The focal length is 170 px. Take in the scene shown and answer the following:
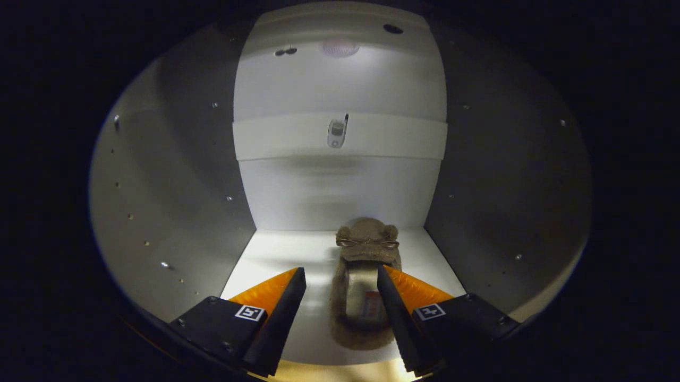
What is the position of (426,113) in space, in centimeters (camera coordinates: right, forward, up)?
(13.0, 22.2, 15.2)

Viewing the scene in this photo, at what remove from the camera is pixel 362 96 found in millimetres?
211

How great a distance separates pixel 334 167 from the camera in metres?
0.264

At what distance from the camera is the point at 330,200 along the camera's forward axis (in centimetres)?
29.3

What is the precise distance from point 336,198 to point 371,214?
0.073 meters

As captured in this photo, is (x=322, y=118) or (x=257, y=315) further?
(x=322, y=118)

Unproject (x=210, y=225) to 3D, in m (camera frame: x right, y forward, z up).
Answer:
(-0.171, 0.172, -0.041)

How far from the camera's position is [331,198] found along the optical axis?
0.291 m

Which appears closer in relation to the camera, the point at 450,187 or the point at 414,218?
the point at 450,187

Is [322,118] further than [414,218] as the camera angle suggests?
No

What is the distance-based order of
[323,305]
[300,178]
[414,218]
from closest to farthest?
[323,305] < [300,178] < [414,218]

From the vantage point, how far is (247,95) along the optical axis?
0.638ft

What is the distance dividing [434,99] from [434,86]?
0.028 metres

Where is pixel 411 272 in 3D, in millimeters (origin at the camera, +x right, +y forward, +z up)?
(100, 223, -127)

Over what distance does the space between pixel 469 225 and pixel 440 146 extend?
15.3 cm

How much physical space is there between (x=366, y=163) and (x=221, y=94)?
10.27 inches

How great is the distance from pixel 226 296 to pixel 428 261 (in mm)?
309

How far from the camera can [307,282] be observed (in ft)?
0.680

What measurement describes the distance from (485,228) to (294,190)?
29.2 centimetres

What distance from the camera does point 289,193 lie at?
11.15 inches

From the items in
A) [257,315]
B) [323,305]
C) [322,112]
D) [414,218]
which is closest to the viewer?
[257,315]

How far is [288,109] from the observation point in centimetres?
21.4

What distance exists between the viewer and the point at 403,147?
0.820 feet
